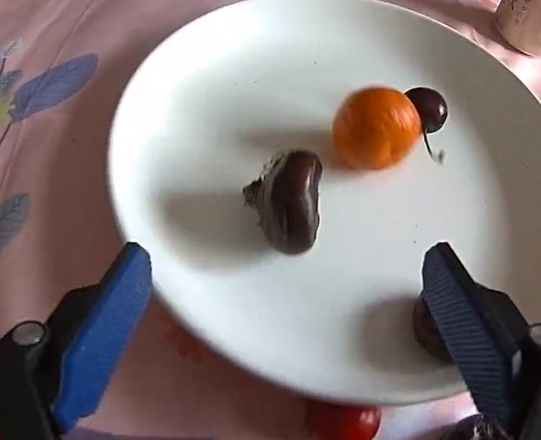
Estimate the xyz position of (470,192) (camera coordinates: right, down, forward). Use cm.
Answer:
(11.6, -1.3, 23.4)

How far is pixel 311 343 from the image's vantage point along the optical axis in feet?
0.593

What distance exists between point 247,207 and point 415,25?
0.584 ft

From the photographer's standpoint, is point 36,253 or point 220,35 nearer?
point 36,253

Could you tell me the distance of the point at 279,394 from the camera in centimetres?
17.6

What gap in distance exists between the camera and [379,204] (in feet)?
0.737

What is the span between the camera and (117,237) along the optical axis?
199 millimetres

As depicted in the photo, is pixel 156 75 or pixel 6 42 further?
pixel 6 42

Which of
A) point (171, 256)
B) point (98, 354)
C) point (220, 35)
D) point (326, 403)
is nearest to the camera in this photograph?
point (98, 354)

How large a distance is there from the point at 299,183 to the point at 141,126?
0.088m

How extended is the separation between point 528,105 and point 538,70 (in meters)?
0.114

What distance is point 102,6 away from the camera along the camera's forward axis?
29.0 centimetres

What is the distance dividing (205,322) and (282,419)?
0.057 metres

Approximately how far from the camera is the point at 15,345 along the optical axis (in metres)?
0.074

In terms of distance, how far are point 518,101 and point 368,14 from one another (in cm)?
12.0

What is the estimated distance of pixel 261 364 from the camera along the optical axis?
15.0cm

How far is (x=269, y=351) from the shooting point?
0.166 m

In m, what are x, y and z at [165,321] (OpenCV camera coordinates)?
(-0.046, 0.046, 0.185)

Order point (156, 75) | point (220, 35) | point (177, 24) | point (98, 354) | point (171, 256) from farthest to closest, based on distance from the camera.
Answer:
point (177, 24)
point (220, 35)
point (156, 75)
point (171, 256)
point (98, 354)

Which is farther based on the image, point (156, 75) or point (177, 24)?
point (177, 24)

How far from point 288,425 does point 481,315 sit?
0.114m

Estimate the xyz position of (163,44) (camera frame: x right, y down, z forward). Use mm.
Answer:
(-61, -96, 224)

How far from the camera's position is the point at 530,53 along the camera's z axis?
31.7 centimetres
